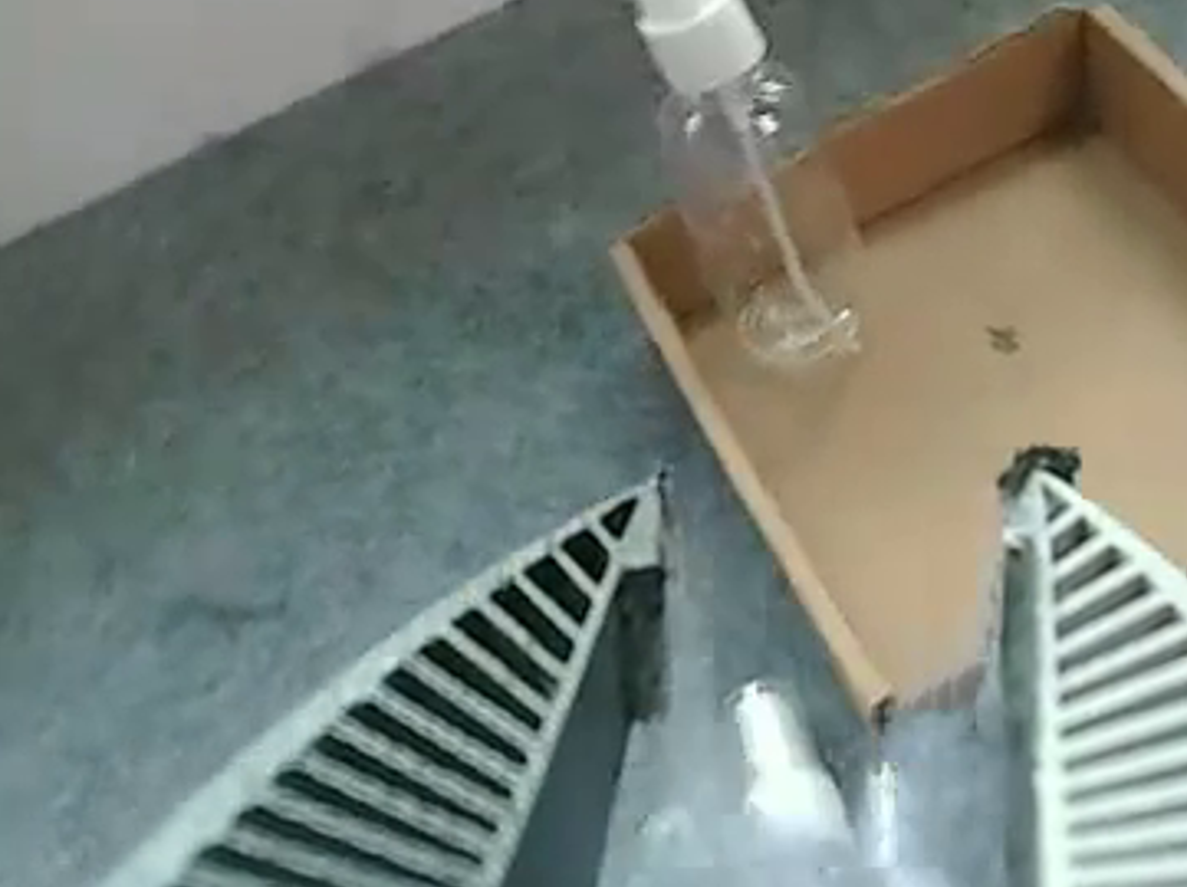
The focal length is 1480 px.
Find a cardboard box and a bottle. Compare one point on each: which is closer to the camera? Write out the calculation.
Cardboard box: at (1096, 274), depth ≈ 39.4 cm
Bottle: at (761, 198), depth ≈ 35.3 cm
Depths: 35.3 < 39.4
Closer: bottle
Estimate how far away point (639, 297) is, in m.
0.38
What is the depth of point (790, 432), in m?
0.39
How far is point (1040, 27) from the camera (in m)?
0.40
